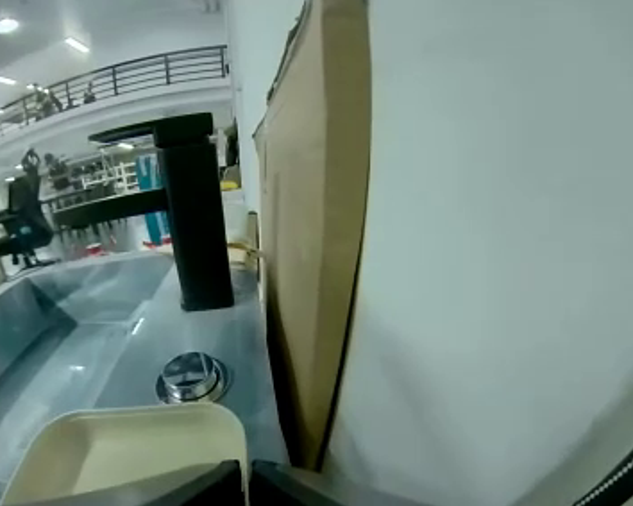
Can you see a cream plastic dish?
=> yes
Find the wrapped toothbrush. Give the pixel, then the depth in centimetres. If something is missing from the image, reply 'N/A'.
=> N/A
